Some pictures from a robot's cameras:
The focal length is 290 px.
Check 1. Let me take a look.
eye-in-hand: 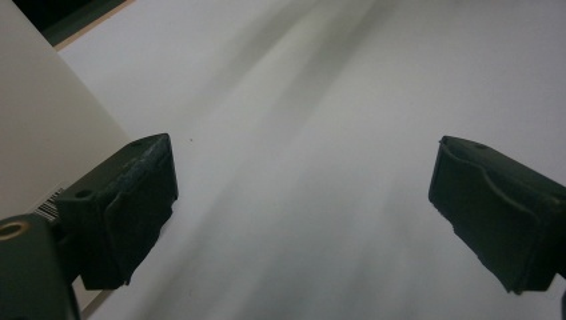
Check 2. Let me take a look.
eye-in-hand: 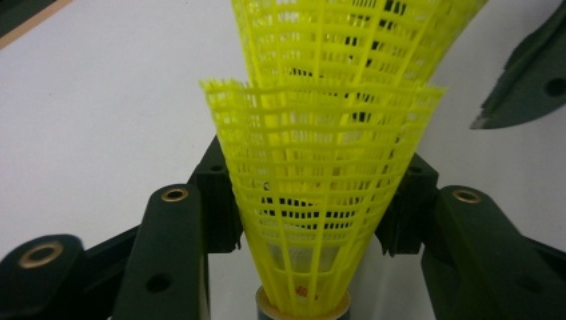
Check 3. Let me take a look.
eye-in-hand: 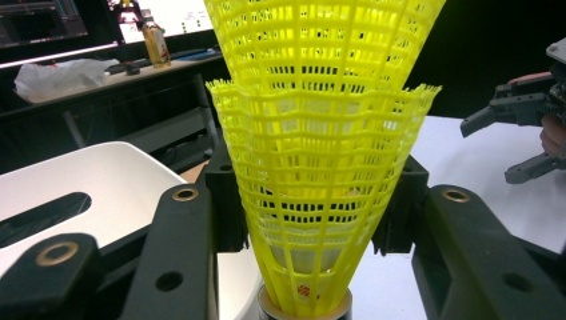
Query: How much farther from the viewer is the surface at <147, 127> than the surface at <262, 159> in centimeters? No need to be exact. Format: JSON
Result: {"result_cm": 171}
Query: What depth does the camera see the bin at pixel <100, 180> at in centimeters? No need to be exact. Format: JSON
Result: {"result_cm": 29}
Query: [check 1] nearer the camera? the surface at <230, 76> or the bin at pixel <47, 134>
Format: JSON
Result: {"result": "bin at pixel <47, 134>"}
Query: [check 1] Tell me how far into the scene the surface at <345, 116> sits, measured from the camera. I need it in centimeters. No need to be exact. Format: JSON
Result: {"result_cm": 18}
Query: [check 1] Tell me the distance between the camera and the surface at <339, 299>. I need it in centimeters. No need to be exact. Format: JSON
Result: {"result_cm": 12}
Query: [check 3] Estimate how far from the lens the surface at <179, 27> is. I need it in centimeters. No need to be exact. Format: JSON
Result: {"result_cm": 176}
